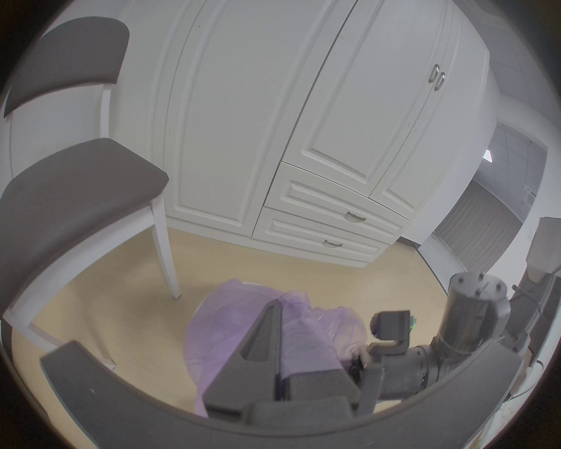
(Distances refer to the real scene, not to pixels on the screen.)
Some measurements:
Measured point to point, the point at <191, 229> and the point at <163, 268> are 34.6 centimetres apart.
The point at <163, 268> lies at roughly 32.4 centimetres from the camera.
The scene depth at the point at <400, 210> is 63.4 centimetres.
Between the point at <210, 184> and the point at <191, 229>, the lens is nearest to the point at <210, 184>.
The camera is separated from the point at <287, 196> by 55.6 centimetres.
